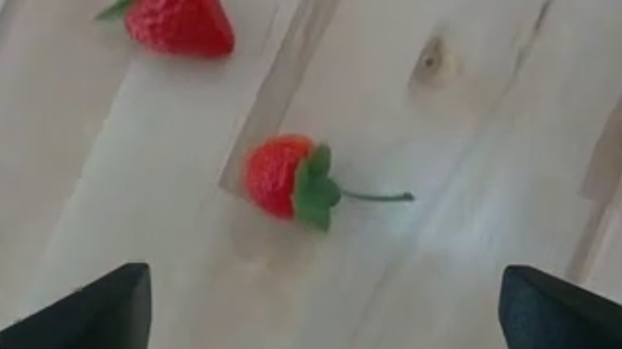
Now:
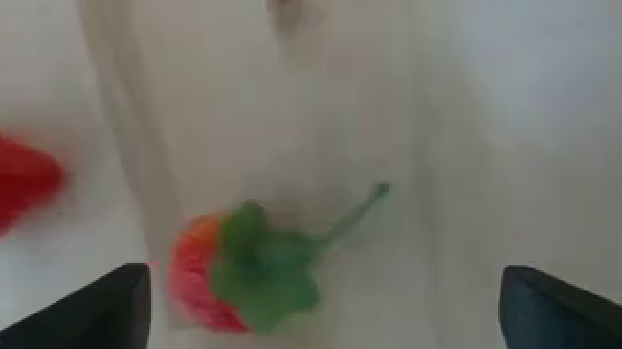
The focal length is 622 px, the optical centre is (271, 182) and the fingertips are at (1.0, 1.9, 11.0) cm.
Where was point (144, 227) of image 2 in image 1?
[249, 115]
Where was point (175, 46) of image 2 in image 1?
[351, 36]
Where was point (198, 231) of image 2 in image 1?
[298, 139]
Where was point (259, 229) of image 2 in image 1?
[326, 164]
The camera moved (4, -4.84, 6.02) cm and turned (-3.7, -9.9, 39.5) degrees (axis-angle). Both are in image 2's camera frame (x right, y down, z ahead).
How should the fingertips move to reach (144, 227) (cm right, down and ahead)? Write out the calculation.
Match in image 1: (249, 115)
Lens distortion: small
Without the rotation = (249, 115) rotated by (3.7, 9.9, -39.5) degrees = (297, 71)
Parallax in y = 71 - 227 = -156 px
Pixels from centre = 71 - 182 = -111 px
Depth = (focal length · move down - pixels from centre · move ahead) / parallax = (622 · (-4.84) - (-111) · 6.02) / (-156) = (-3010.48 - (-668.22)) / (-156) = -2342.26 / (-156) = 15.0 cm
Right of the camera = (x - centre x) · depth / focal length = (144 - 271) · 15.0 / 622 = -3.1 cm
Down from the camera = (y - centre y) · depth / focal length = (227 - 182) · 15.0 / 622 = 1.1 cm
Offset = (right, down, depth) - fingertips = (-3.1, 1.1, 15.0) - (1.0, 1.9, 11.0) = (-4.1, -0.8, 4.0) cm
Between the fingers? no
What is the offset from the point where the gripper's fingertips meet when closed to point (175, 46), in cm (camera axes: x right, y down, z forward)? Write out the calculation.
Match in image 1: (351, 36)
Lens distortion: small
Without the rotation = (351, 36) rotated by (3.7, 9.9, -39.5) degrees = (326, -63)
Parallax in x = 326 - 175 = 151 px
Pixels from centre = 326 - 271 = 55 px
Depth = (focal length · move right - pixels from centre · move ahead) / parallax = (622 · 4 - 55 · 6.02) / 151 = (2488 - 331.1) / 151 = 2156.9 / 151 = 14.3 cm
Right of the camera = (x - centre x) · depth / focal length = (175 - 271) · 14.3 / 622 = -2.2 cm
Down from the camera = (y - centre y) · depth / focal length = (46 - 182) · 14.3 / 622 = -3.1 cm
Offset = (right, down, depth) - fingertips = (-2.2, -3.1, 14.3) - (1.0, 1.9, 11.0) = (-3.2, -5.0, 3.3) cm
Between the fingers? no
